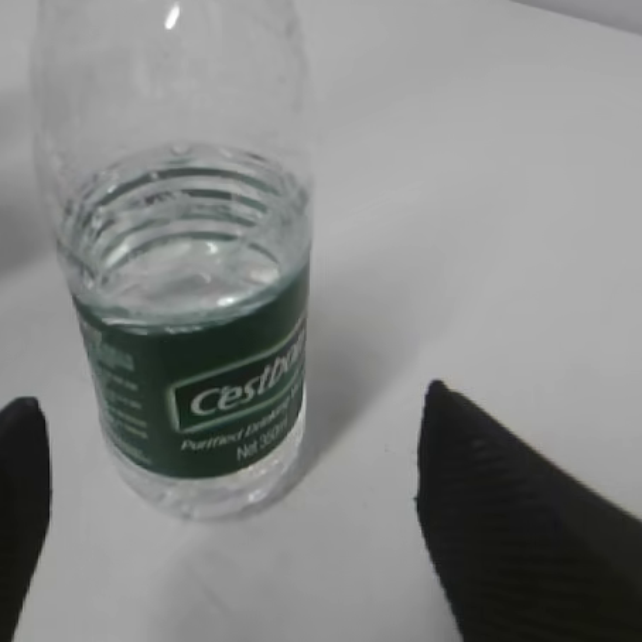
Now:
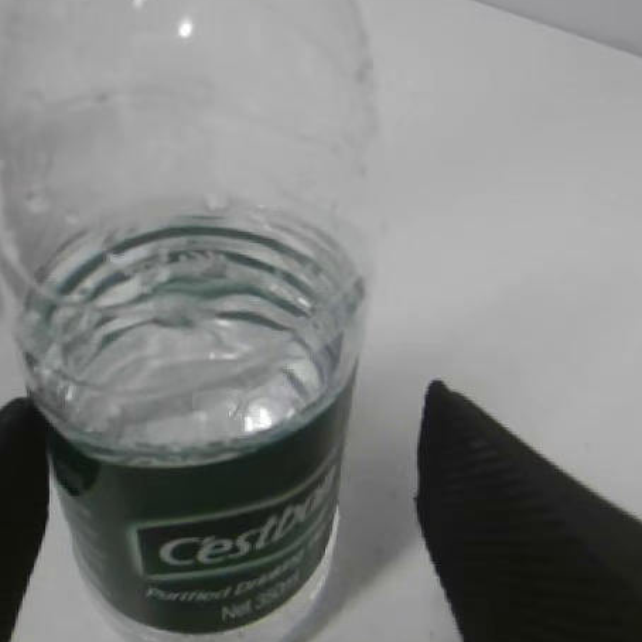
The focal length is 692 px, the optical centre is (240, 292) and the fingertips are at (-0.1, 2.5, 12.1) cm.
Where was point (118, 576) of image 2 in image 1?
[158, 437]
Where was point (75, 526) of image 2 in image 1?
[117, 406]
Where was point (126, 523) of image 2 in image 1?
[166, 385]
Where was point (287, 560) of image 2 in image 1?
[279, 405]
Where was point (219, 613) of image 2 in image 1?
[235, 453]
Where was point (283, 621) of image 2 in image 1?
[280, 460]
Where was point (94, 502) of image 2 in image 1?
[139, 374]
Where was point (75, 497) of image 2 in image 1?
[121, 375]
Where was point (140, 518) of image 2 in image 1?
[175, 379]
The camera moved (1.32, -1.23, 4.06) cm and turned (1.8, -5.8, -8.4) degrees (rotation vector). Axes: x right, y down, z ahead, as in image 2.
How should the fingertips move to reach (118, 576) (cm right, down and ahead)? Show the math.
Match in image 1: (158, 437)
Lens distortion: small
Corrected for the turn = (158, 437) rotated by (-1.8, 5.8, 8.4) degrees = (206, 450)
Shift in y = 450 - 576 = -126 px
Pixels from centre = 450 - 292 = 158 px
Depth = (focal length · move down - pixels from centre · move ahead) / shift = (692 · (-1.23) - 158 · 4.06) / (-126) = (-851.16 - 641.48) / (-126) = -1492.64 / (-126) = 11.8 cm
Right of the camera = (x - centre x) · depth / focal length = (118 - 240) · 11.8 / 692 = -2.1 cm
Down from the camera = (y - centre y) · depth / focal length = (576 - 292) · 11.8 / 692 = 4.8 cm
Offset = (right, down, depth) - fingertips = (-2.1, 4.8, 11.8) - (-0.1, 2.5, 12.1) = (-2.0, 2.3, -0.3) cm
Between the fingers? no
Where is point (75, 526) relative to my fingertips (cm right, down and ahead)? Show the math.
Match in image 1: (117, 406)
Lens distortion: small
Corrected for the turn = (117, 406) rotated by (-1.8, 5.8, 8.4) degrees = (171, 413)
Shift in y = 413 - 526 = -113 px
Pixels from centre = 413 - 292 = 121 px
Depth = (focal length · move down - pixels from centre · move ahead) / shift = (692 · (-1.23) - 121 · 4.06) / (-113) = (-851.16 - 491.26) / (-113) = -1342.42 / (-113) = 11.9 cm
Right of the camera = (x - centre x) · depth / focal length = (75 - 240) · 11.9 / 692 = -2.8 cm
Down from the camera = (y - centre y) · depth / focal length = (526 - 292) · 11.9 / 692 = 4.0 cm
Offset = (right, down, depth) - fingertips = (-2.8, 4.0, 11.9) - (-0.1, 2.5, 12.1) = (-2.7, 1.5, -0.2) cm
Between the fingers? maybe
